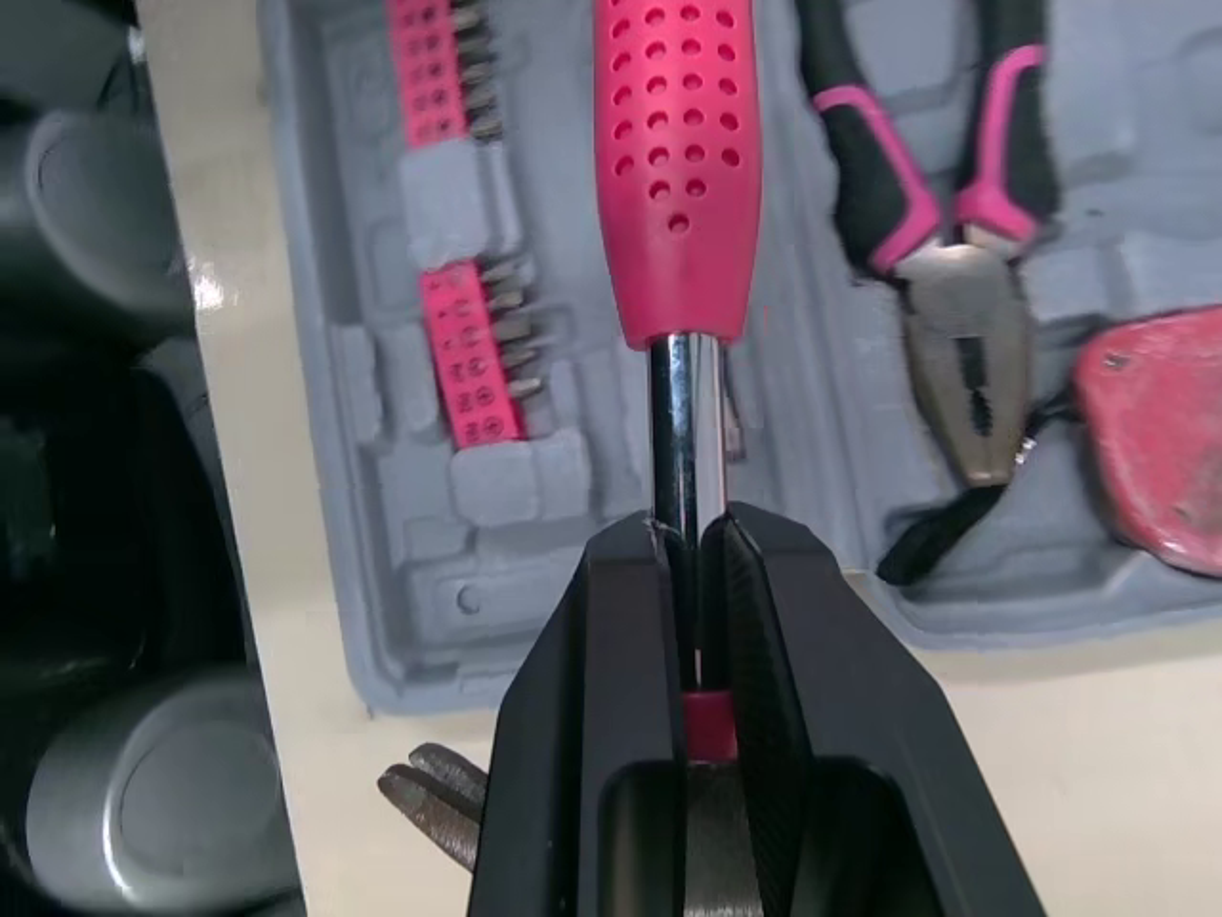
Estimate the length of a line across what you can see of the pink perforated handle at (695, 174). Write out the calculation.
Physical size ≈ 2.2 cm
Opposite edges: (596, 174), (758, 174)
Size in the image = 758 - 596 = 162 px
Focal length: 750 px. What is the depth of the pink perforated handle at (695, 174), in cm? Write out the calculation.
Depth = focal length * physical size / size in the image = 750 * 2.2 / 162 = 10.2 cm
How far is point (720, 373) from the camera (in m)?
0.100
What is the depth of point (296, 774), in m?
0.211
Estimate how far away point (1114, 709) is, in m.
0.175
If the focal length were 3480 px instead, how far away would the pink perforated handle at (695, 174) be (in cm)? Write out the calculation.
Depth = focal length * physical size / size in the image = 3480 * 2.2 / 162 = 47.3 cm
